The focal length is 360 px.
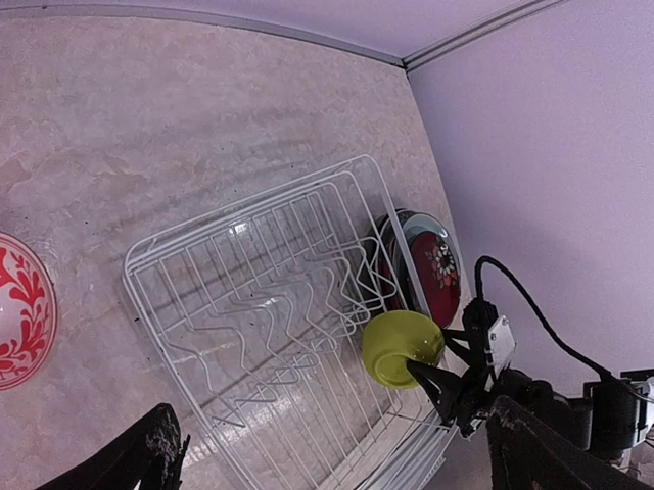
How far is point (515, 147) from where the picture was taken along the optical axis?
712mm

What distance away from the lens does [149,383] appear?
305 mm

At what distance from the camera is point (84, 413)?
9.96 inches

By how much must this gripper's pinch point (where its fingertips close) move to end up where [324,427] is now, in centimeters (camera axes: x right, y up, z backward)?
(-0.6, -19.0, -34.5)

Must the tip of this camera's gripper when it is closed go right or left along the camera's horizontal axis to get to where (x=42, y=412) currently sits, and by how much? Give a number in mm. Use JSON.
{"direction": "left", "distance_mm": 255}

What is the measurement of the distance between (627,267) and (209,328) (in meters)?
0.798

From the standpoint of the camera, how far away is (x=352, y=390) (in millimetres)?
484

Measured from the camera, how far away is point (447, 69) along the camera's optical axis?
0.771m

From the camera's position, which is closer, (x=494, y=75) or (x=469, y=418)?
(x=469, y=418)

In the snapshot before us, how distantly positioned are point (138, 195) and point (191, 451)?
0.271 metres

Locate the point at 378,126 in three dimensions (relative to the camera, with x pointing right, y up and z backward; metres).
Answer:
(0.094, 0.223, -0.646)

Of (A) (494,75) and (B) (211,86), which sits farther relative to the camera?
(A) (494,75)

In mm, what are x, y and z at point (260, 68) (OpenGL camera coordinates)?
(-97, 254, -470)

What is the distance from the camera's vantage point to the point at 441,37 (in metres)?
0.716

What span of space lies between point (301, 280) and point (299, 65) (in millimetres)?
338

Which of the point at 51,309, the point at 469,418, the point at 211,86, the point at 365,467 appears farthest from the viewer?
the point at 365,467

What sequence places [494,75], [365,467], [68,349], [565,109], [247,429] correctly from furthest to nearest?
[494,75] → [565,109] → [365,467] → [247,429] → [68,349]

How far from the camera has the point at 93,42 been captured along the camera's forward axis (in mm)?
303

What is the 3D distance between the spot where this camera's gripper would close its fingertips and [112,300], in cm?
28.8

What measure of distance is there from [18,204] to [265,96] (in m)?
0.343

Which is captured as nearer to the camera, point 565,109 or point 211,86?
point 211,86

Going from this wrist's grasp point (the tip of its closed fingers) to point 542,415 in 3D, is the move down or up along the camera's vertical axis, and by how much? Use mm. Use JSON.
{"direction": "down", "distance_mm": 105}

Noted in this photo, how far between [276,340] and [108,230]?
22.7cm

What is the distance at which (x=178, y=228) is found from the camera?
1.172ft

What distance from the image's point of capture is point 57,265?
0.867 feet

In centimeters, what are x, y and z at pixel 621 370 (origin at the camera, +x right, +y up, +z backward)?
(69.1, -29.3, -61.6)

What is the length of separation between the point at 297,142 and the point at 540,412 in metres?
0.446
